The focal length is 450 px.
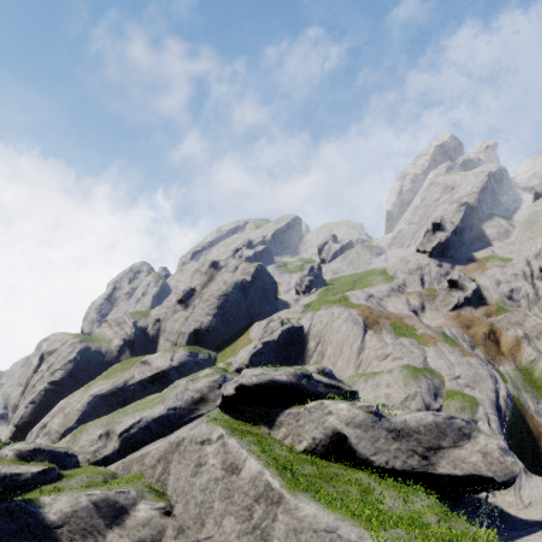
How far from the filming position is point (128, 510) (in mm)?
26981

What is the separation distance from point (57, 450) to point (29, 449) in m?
2.23

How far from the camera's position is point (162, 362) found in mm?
61587

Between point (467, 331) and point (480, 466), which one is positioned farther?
point (467, 331)

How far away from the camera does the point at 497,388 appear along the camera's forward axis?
48.8m

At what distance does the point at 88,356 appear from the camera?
64.5 m

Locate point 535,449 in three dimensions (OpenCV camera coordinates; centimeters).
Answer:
(2640, 1857, 4847)

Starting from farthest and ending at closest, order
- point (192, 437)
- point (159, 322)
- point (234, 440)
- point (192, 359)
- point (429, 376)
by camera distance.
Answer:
point (159, 322) > point (192, 359) > point (429, 376) > point (192, 437) > point (234, 440)

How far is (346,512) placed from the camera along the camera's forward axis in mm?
20029

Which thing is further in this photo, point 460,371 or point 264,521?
point 460,371

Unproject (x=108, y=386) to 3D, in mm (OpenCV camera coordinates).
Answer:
(-22197, 15991, 57783)

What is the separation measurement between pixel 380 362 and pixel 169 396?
2401 centimetres

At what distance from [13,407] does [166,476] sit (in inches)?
1812

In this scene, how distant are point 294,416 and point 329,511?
10.2 metres

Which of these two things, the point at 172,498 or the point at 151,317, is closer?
the point at 172,498

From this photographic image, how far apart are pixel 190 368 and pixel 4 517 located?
39.3 m

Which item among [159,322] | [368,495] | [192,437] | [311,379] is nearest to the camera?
[368,495]

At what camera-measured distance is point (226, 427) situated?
95.4ft

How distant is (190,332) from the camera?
2787 inches

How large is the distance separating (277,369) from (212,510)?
10.7 meters

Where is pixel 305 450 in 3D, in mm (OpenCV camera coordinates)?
(2215, 11906, 28923)

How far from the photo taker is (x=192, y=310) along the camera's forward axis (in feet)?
247

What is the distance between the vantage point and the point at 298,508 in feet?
69.8
